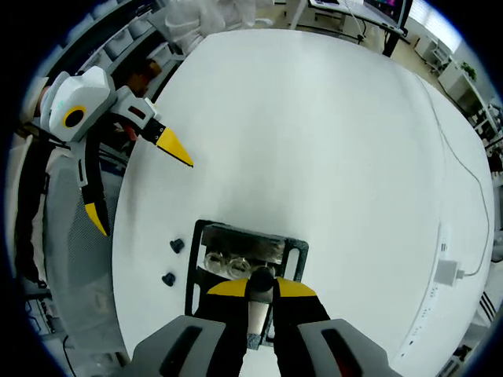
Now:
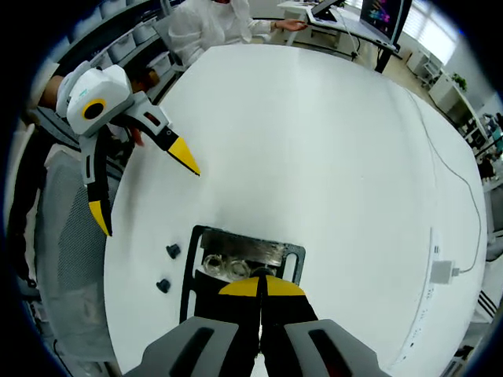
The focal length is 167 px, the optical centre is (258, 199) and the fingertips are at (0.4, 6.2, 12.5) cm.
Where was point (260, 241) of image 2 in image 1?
[261, 238]
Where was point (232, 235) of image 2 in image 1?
[232, 231]
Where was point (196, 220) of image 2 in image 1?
[199, 214]
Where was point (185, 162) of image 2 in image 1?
[175, 155]
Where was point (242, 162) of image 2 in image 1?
[241, 153]
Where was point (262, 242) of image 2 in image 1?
[263, 239]
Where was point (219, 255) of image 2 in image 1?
[220, 253]
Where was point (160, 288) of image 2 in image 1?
[165, 281]
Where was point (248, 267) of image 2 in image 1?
[249, 265]
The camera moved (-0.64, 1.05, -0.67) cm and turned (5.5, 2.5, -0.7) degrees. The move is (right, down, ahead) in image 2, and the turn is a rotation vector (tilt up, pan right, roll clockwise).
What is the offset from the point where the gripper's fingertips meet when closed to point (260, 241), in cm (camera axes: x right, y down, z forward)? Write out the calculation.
Match in image 1: (261, 238)
Lens distortion: small
With the camera's turn undone = (261, 238) rotated by (-5.5, -2.5, 0.7) degrees = (253, 255)
Disparity in y = 255 − 241 = 14 px
Pixels from centre = 255 − 199 = 56 px
Depth = (focal length × move down − pixels from centre × move ahead) / disparity = (167 × 1.05 − 56 × (-0.67)) / 14 = (175.35 − (-37.52)) / 14 = 212.87 / 14 = 15.2 cm
Right of the camera = (x − centre x) × depth / focal length = (260 − 258) × 15.2 / 167 = 0.2 cm
Down from the camera = (y − centre y) × depth / focal length = (241 − 199) × 15.2 / 167 = 3.8 cm
From the fingertips = (right, down, depth) − fingertips = (0.2, 3.8, 15.2) − (0.4, 6.2, 12.5) = (-0.2, -2.4, 2.7) cm
If I closed now, would that point be between the fingertips? no
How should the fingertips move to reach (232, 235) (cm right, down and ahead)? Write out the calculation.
Match in image 1: (232, 231)
Lens distortion: small
With the camera's turn undone = (232, 231) rotated by (-5.5, -2.5, 0.7) degrees = (223, 248)
Disparity in y = 248 − 235 = 13 px
Pixels from centre = 248 − 199 = 49 px
Depth = (focal length × move down − pixels from centre × move ahead) / disparity = (167 × 1.05 − 49 × (-0.67)) / 13 = (175.35 − (-32.83)) / 13 = 208.18 / 13 = 16.0 cm
Right of the camera ≈ -2.6 cm
Down from the camera ≈ 3.6 cm
From the fingertips = (right, down, depth) − fingertips = (-2.6, 3.6, 16.0) − (0.4, 6.2, 12.5) = (-3.0, -2.6, 3.5) cm
If I closed now, would that point be between the fingertips? no
